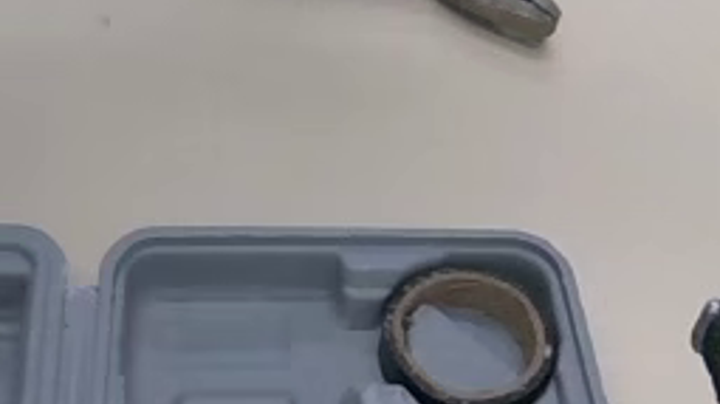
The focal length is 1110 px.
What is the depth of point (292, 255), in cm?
27.9
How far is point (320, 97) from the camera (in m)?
0.339
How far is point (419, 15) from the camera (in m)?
0.363
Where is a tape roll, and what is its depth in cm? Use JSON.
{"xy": [450, 289], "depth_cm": 27.8}
